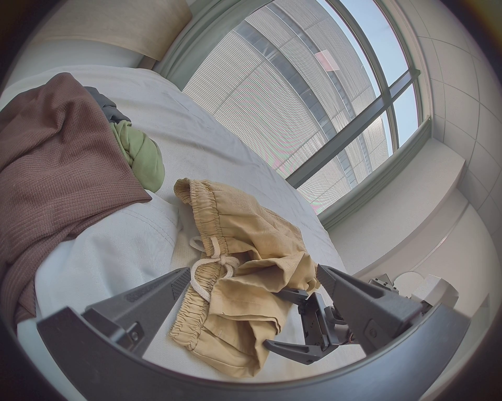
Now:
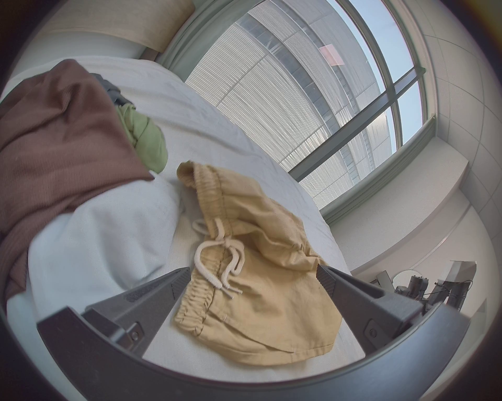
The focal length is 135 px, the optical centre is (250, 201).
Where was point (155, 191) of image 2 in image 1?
[153, 213]
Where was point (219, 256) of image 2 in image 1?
[215, 273]
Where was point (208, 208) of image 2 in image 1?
[204, 228]
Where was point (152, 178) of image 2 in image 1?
[149, 198]
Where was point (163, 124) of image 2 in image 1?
[159, 138]
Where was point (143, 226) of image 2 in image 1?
[142, 251]
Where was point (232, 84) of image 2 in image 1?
[230, 91]
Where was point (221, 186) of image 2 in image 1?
[217, 205]
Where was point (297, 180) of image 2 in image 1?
[295, 186]
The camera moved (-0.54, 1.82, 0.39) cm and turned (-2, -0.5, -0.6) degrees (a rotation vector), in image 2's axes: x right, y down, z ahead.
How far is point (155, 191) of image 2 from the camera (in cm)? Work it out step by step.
Same point in image 1: (153, 213)
Lens distortion: too large to triangulate
Estimated depth: about 12.5 cm
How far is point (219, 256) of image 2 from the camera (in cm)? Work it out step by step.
Same point in image 1: (215, 273)
Lens distortion: too large to triangulate
Estimated depth: about 15.1 cm
